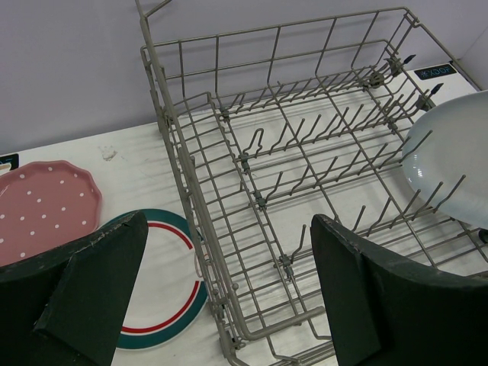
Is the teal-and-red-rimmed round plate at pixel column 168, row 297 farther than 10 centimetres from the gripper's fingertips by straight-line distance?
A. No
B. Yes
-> B
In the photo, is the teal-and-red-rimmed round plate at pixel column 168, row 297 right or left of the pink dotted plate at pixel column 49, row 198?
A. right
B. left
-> A
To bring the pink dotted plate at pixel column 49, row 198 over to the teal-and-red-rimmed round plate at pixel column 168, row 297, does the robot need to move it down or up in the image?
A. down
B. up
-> A
